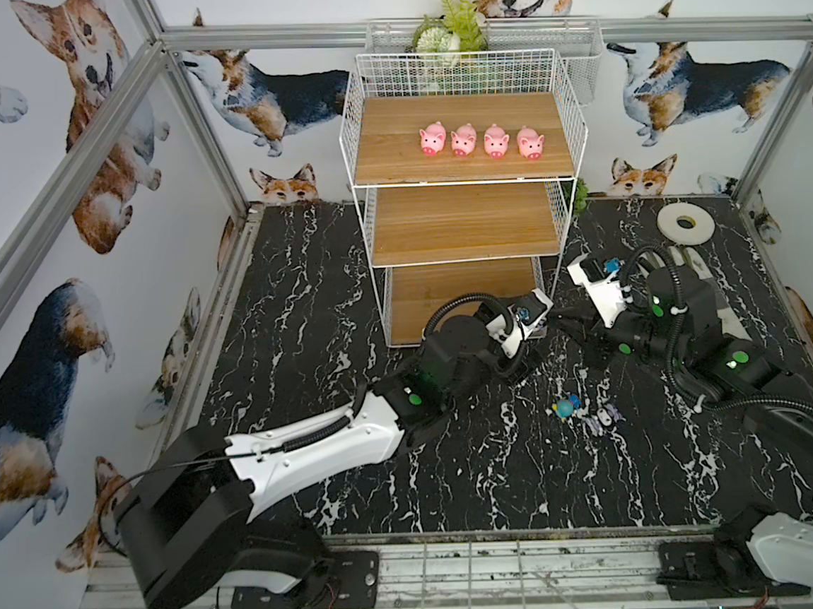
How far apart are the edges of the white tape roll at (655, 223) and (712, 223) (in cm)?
12.7
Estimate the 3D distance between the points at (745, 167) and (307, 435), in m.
1.118
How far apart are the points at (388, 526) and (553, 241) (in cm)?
50.4
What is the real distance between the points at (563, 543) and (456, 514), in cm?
16.6
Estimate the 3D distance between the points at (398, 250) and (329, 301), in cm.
31.4
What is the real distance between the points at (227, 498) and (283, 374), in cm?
56.6
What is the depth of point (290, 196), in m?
1.260
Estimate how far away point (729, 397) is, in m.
0.544
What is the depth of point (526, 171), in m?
0.700
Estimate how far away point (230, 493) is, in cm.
42.4
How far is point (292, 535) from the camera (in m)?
0.625
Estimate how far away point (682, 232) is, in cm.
117.8
